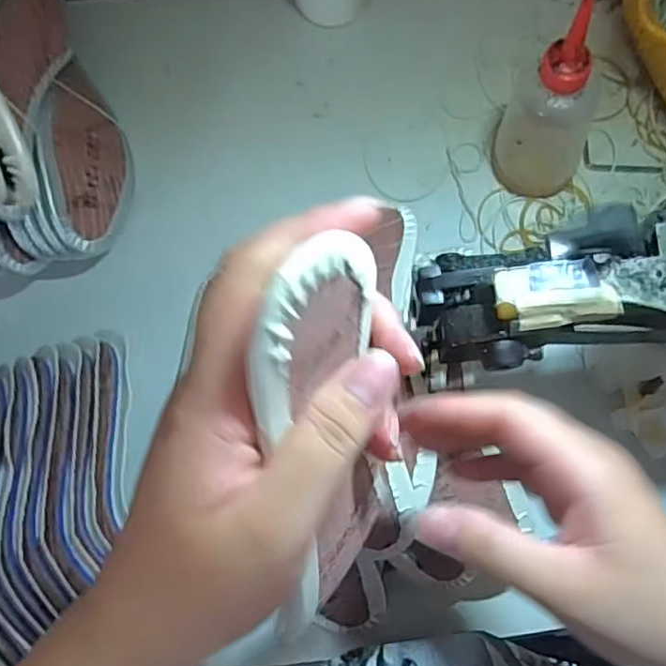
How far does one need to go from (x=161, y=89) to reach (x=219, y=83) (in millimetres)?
44

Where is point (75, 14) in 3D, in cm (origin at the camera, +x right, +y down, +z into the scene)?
(-18.2, -22.8, 51.0)

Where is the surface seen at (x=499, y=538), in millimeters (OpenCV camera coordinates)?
(63, 78, 221)

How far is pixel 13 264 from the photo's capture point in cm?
45.1

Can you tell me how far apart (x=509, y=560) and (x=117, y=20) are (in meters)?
0.490

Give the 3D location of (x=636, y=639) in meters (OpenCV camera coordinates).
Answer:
(0.107, 0.108, 0.198)

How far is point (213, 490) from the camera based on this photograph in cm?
17.0

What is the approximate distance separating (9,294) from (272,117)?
0.237 meters

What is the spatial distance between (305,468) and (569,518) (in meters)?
0.110

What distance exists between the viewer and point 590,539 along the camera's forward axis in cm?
21.1

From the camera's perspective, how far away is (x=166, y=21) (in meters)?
0.529

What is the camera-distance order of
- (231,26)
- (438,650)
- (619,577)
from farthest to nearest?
(231,26) → (438,650) → (619,577)

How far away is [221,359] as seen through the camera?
0.172 meters

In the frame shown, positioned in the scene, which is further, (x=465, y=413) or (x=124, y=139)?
(x=124, y=139)

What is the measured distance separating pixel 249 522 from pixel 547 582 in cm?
11.5

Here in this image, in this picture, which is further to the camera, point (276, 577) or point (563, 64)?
point (563, 64)

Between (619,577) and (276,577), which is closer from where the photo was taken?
(276,577)

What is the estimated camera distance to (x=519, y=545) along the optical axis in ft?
0.714

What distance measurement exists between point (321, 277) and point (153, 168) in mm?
381

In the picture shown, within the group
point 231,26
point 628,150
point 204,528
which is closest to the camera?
point 204,528

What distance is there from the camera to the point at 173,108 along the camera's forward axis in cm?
51.2

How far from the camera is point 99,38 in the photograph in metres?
0.513

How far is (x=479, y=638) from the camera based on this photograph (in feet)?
1.156
